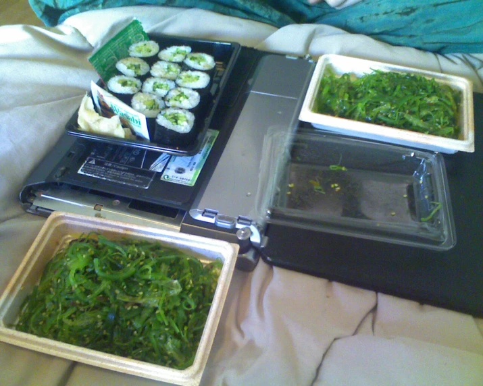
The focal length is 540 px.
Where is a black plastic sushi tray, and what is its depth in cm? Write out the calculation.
Location: (202, 115)
Opposite edges: (118, 144), (240, 48)
Size in pixels = sqrt((240 - 118)^2 + (144 - 48)^2) = 155 px
Actual size: about 14.5 cm
Depth = focal length * actual size / size in pixels = 540 * 14.5 / 155 = 50.5 cm
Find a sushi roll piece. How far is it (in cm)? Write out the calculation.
Location: (175, 127)
Opposite edges: (156, 127), (193, 127)
Size in pixels = 193 - 156 = 37 px
Actual size: about 3.2 cm
Depth = focal length * actual size / size in pixels = 540 * 3.2 / 37 = 46.7 cm
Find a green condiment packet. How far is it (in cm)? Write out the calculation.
Location: (117, 49)
Opposite edges: (96, 71), (141, 24)
Size in pixels = sqrt((141 - 96)^2 + (71 - 24)^2) = 65 px
Actual size: about 6.2 cm
Depth = focal length * actual size / size in pixels = 540 * 6.2 / 65 = 51.5 cm
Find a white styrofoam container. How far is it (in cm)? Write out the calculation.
Location: (386, 131)
Opposite edges: (308, 89), (473, 127)
Size in pixels = sqrt((473 - 308)^2 + (127 - 89)^2) = 169 px
Actual size: about 14.8 cm
Depth = focal length * actual size / size in pixels = 540 * 14.8 / 169 = 47.3 cm
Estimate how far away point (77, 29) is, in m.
0.585
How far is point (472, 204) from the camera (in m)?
0.443
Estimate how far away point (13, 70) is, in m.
0.510
